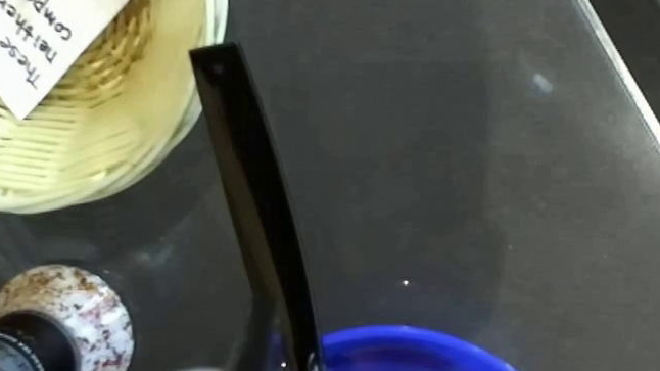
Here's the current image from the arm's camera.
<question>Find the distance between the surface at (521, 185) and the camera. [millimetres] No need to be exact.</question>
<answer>299</answer>
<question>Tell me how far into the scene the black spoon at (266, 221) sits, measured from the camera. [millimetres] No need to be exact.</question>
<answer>254</answer>
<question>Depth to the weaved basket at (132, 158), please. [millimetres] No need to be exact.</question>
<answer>259</answer>
